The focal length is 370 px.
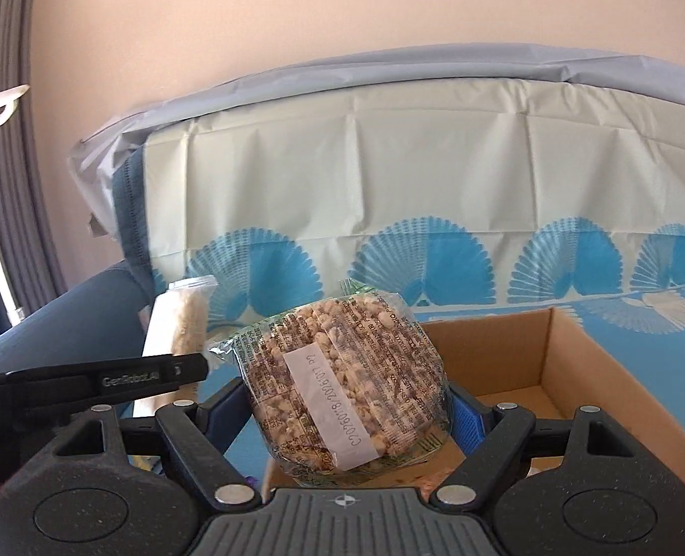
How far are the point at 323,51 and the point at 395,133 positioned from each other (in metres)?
0.295

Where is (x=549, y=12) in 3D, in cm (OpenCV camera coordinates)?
(50.0, -66.0, 64.5)

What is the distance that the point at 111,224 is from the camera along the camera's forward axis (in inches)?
25.71

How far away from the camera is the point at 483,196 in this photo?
2.002 ft

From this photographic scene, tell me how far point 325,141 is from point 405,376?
22.26 inches

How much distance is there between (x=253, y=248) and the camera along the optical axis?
0.627 m

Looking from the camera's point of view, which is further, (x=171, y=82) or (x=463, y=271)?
(x=171, y=82)

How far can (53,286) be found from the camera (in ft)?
2.758

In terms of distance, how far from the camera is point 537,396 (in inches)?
14.82

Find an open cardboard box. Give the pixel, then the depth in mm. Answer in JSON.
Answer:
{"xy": [617, 388], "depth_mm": 245}

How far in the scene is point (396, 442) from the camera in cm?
10.5

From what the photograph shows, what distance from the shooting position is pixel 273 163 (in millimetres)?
621

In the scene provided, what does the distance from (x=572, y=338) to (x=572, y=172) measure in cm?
42.6

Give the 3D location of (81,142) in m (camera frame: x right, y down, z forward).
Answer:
(-0.628, -0.336, 0.704)

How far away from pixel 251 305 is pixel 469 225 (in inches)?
15.62

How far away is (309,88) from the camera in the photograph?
61.1cm

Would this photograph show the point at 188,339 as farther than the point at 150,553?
Yes

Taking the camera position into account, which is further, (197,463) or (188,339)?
(188,339)
